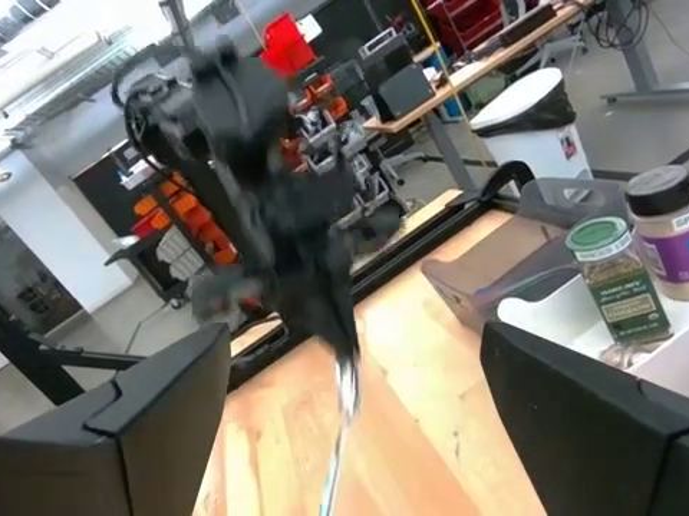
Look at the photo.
> Length of the straight line joining the spot at x=658, y=109 and the spot at x=66, y=222? In metres, please. Reply in plain English.
roughly 5.10 metres
> Any idea how far the spot at x=263, y=367 is from the spot at x=589, y=240? In metres, please. Reply in plain English.
About 0.53 metres, straight-line.
> I'd like the distance from the camera to the spot at x=658, y=109. In metres, please. Reply in plain English.
It's about 2.68 metres away.
> If I'm looking through this camera, how far away is the spot at x=201, y=390? In metres, please. Reply in plain English.
It's about 0.08 metres away.
> What's the distance from my viewpoint to the spot at x=501, y=115? In metres, please. Reply in plain English.
It's 2.11 metres away.
> how far the spot at x=62, y=208 from the spot at x=201, y=390
In metres, please. Reply in plain English.
5.46 metres
> Which one's further back, the spot at x=263, y=367 or the spot at x=66, y=222? Reply in plain English.
The spot at x=66, y=222 is the more distant one.
> How far is the spot at x=62, y=208 from where the picture was taken? In metres, please. Reply in plain English.
It's 4.65 metres away.
